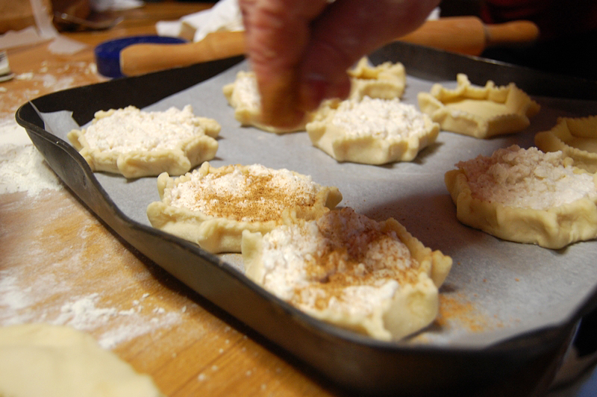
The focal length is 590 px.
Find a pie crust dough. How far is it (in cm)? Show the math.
Pixel: (350, 272)
Edge pixels: (242, 248), (436, 291)
Size in the image = √((436 − 242)² + (291 − 248)²) = 199 px
True size ≈ 10.1 cm
Depth = focal length × true size / size in the image = 590 × 10.1 / 199 = 29.9 cm
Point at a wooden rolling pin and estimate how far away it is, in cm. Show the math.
Pixel: (424, 34)
Edge pixels: (120, 58), (538, 31)
Size in the image = √((538 − 120)² + (58 − 31)²) = 419 px
True size ≈ 37.3 cm
Depth = focal length × true size / size in the image = 590 × 37.3 / 419 = 52.5 cm
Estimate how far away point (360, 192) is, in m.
0.382
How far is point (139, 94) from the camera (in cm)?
45.1
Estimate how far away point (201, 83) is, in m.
0.484
